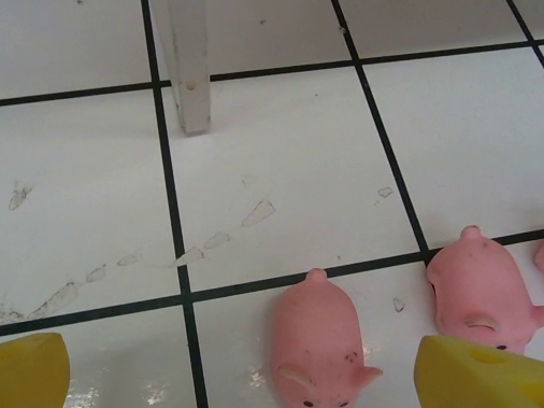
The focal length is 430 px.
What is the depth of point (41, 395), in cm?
8.3
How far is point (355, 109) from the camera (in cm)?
20.2
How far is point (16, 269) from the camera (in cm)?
16.3
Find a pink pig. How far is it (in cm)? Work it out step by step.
Location: (319, 373)
Edge pixels: (271, 369), (359, 332)
Apparent size = √((359 - 271)² + (369 - 332)²) = 95 px
True size ≈ 3.2 cm
Depth = focal length · true size / apparent size = 430 · 3.2 / 95 = 14.5 cm
